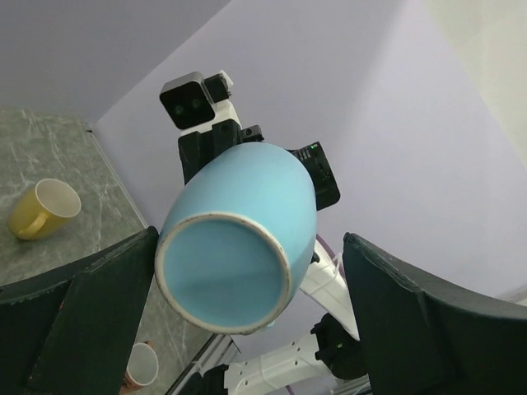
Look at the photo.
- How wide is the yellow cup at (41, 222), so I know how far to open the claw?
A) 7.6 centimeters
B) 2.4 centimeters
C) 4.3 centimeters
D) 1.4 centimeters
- A
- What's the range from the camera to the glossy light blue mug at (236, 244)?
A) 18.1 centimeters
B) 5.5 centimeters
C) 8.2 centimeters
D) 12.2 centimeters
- D
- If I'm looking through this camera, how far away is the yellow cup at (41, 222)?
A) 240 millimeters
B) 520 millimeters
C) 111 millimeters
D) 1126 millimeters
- B
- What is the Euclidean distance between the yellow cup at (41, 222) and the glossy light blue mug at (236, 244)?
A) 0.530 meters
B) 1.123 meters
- A
